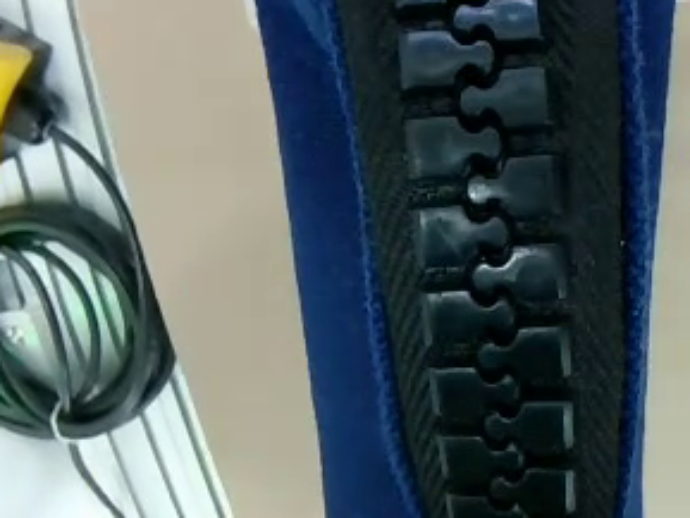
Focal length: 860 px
<question>What is the direct line distance between pixel 409,275 and pixel 170,304 in cm? Digits only.</question>
<answer>27.3</answer>
<question>Need depth of pixel 621,48 from the camera. Give it in cm. Digits only.</question>
<answer>7.2</answer>
<question>Is pixel 244,461 less than 77cm out from the lens?</question>
<answer>Yes</answer>
<question>Could you estimate how far pixel 490,464 is from the camera in cm? Digits only.</question>
<answer>7.9</answer>
<question>camera to pixel 103,278 distance pls
Give it in cm. Digits only.</question>
<answer>48.9</answer>
<question>which is nearer, pixel 192,108 or pixel 409,275</question>
<answer>pixel 409,275</answer>
